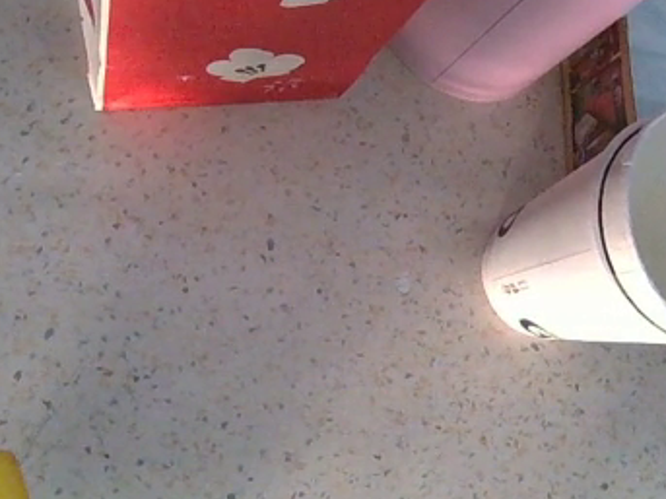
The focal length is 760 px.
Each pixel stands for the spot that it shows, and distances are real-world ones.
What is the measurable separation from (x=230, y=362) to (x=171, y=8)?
148mm

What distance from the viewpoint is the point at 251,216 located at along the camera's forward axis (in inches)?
13.15

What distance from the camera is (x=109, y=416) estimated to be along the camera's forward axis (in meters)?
0.30

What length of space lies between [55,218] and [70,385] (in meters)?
0.07

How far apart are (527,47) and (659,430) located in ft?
0.66

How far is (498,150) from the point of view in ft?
1.23

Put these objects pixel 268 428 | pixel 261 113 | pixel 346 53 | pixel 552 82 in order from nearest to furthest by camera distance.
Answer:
pixel 346 53 < pixel 268 428 < pixel 261 113 < pixel 552 82

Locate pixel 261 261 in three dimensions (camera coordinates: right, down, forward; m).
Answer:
(-0.031, 0.005, 0.331)

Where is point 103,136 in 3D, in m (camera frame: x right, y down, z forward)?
(-0.096, -0.048, 0.322)

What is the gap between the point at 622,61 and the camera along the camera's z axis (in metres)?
0.34

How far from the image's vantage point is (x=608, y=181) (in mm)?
249

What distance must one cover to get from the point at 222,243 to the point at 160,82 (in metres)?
0.07

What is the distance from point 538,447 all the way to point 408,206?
0.13m

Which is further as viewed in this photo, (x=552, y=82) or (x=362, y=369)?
(x=552, y=82)

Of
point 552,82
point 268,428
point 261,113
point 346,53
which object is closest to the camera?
point 346,53

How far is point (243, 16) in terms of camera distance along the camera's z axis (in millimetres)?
246

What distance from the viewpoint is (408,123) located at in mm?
364

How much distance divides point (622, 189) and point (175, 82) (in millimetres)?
173

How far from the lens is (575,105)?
1.246 feet

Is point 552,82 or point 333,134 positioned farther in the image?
point 552,82

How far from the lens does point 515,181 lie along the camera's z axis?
37.5 centimetres

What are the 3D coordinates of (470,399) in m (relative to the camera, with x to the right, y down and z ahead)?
(0.064, 0.068, 0.347)

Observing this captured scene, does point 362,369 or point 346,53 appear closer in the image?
point 346,53
